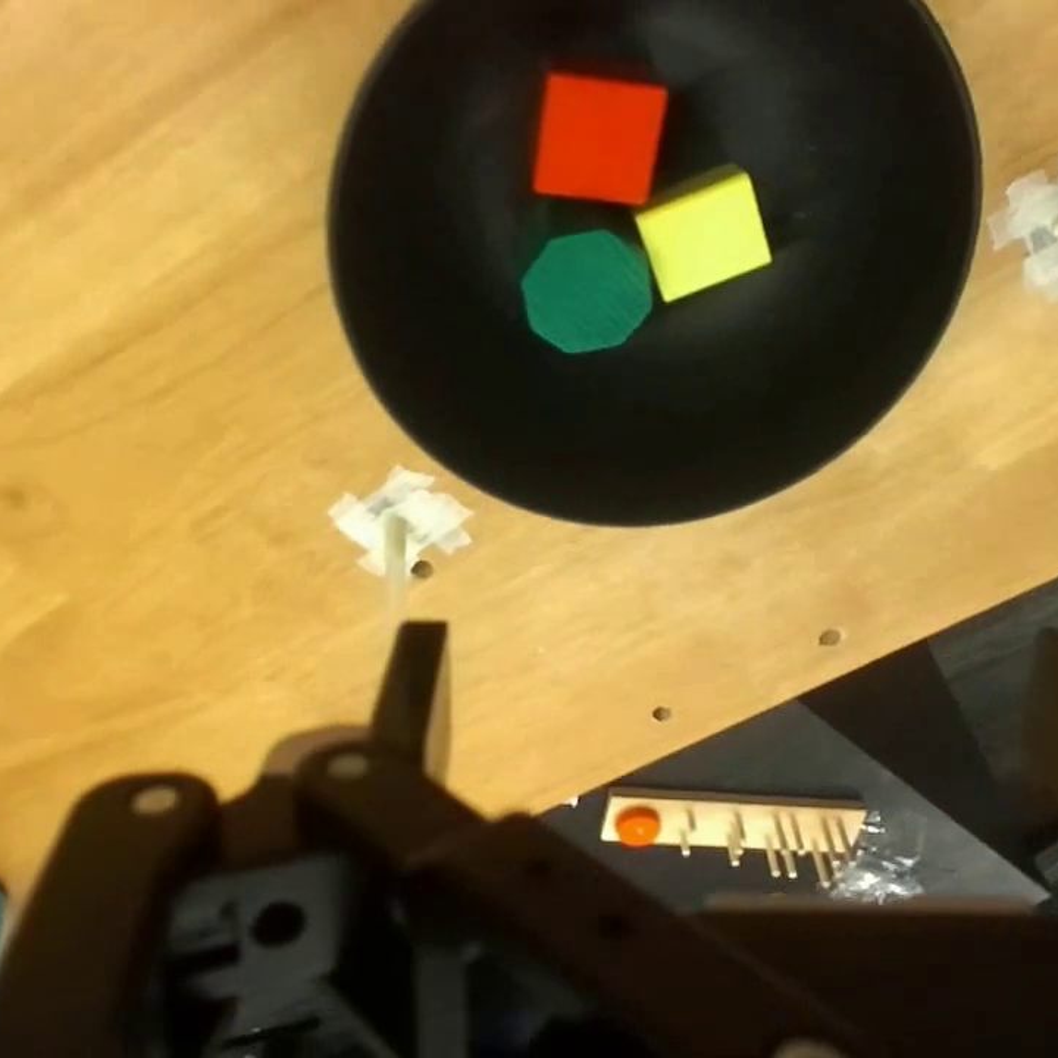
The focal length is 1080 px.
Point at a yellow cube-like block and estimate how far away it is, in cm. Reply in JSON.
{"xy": [700, 222], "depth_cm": 31.5}
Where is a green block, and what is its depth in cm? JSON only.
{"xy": [589, 274], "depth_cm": 31.4}
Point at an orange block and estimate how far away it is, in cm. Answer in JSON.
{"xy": [603, 115], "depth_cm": 29.5}
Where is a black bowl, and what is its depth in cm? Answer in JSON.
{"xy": [654, 431], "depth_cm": 35.4}
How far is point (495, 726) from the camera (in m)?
0.479
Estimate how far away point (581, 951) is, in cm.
8.2
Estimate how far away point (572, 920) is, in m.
0.085
